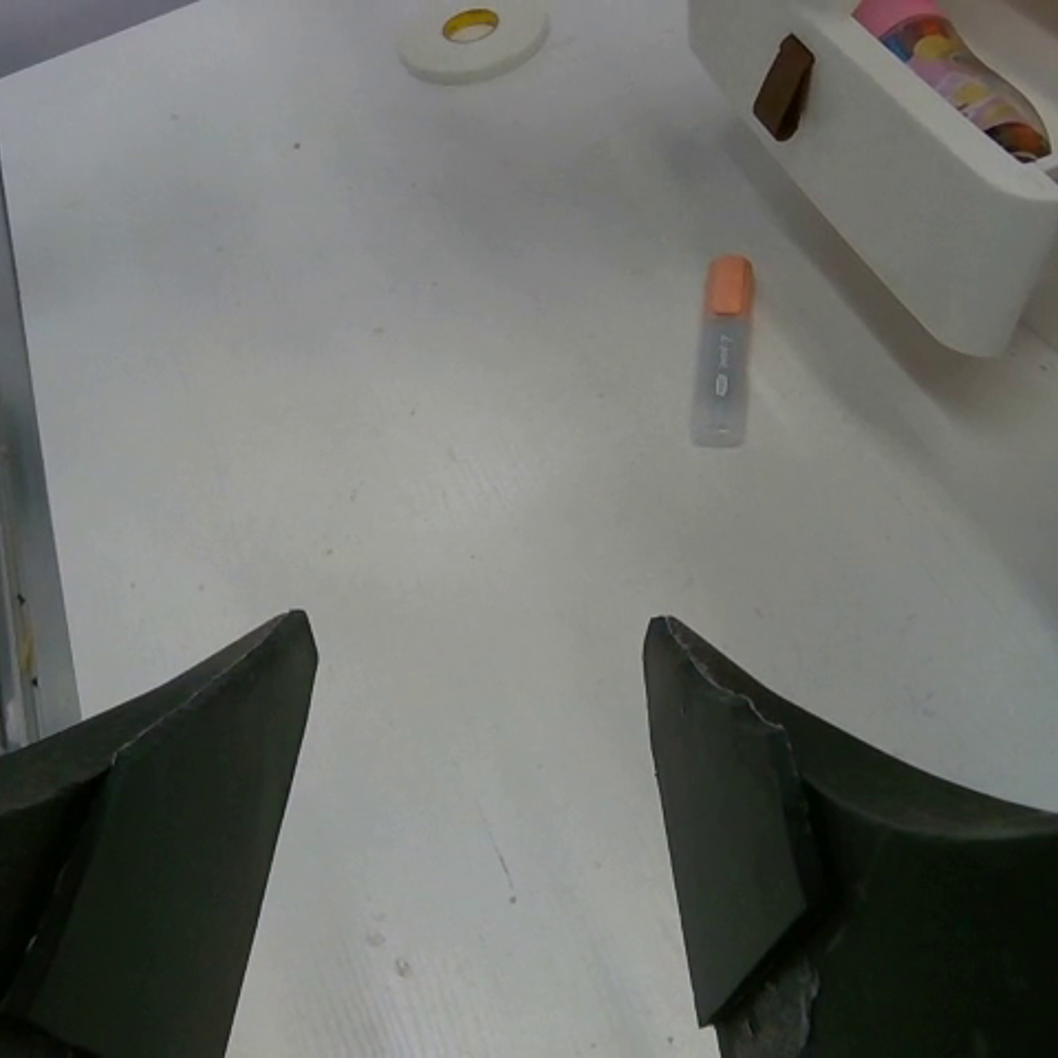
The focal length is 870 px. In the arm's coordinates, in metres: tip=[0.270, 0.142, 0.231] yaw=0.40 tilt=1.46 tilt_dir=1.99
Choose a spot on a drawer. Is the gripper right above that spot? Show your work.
Drawer: at (962, 225)
Where the gripper would land: (569, 885)
Error right in the image ≈ 0.155 m
Error up in the image ≈ 0.195 m
Image right, in the arm's axes = (cos(yaw), sin(yaw)) = (cos(0.40), sin(0.40)) = (0.921, 0.389)
Image up, in the arm's axes = (-sin(yaw), cos(yaw)) = (-0.389, 0.921)
Move = error right * image right + error up * image up = 0.155 * (0.921, 0.389) + 0.195 * (-0.389, 0.921) = (0.067, 0.240) m
New position = tip + move = (0.270, 0.142) + (0.067, 0.240) = (0.337, 0.382) m
Length of the move = sqrt(0.067^2 + 0.240^2) = 0.249 m
Lined up (within 0.02 m)? 0.249 >= 0.02, so no
